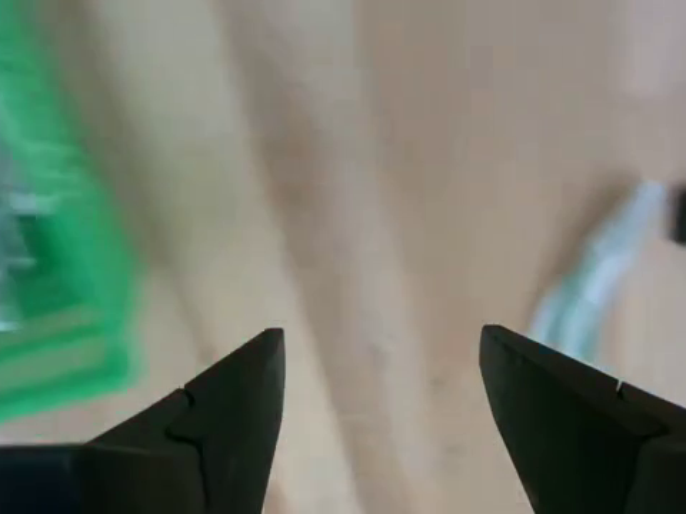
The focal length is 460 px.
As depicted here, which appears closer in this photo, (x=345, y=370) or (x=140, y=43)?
(x=140, y=43)

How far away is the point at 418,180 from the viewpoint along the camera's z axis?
0.176 meters

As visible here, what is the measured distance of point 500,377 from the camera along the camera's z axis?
0.094m

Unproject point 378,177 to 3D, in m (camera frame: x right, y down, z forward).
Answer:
(0.013, -0.030, 0.174)

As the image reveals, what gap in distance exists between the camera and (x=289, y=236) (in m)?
0.178

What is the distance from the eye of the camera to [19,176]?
147 millimetres

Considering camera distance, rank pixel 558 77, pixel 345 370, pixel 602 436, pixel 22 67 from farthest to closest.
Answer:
pixel 345 370, pixel 558 77, pixel 22 67, pixel 602 436

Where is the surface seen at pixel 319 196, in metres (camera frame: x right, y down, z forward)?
(-0.009, -0.023, 0.174)

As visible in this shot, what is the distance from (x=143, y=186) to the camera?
165 mm

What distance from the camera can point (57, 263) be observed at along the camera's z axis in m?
0.170

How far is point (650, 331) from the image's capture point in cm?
21.2

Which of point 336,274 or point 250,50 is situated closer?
point 250,50

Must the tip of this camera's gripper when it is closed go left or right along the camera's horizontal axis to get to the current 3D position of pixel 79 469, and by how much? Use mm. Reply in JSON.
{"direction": "left", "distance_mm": 30}

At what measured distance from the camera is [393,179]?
175 mm

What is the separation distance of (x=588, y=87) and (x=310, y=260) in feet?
0.398

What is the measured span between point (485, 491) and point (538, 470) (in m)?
0.183

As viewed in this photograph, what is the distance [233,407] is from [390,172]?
122mm

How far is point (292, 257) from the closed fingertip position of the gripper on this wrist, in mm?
80

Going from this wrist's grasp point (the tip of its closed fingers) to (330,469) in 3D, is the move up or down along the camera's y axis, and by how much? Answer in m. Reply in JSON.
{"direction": "down", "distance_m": 0.083}

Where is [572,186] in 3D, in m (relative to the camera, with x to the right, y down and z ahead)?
(0.090, -0.028, 0.182)

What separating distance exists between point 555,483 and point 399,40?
139 mm

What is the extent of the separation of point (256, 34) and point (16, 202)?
9.7cm

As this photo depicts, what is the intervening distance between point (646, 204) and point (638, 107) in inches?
1.57

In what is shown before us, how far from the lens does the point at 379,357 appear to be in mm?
202

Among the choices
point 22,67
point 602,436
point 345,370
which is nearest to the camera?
point 602,436

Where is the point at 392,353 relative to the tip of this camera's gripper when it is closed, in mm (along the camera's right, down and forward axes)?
(13, 22, 93)

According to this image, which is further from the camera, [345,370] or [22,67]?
[345,370]
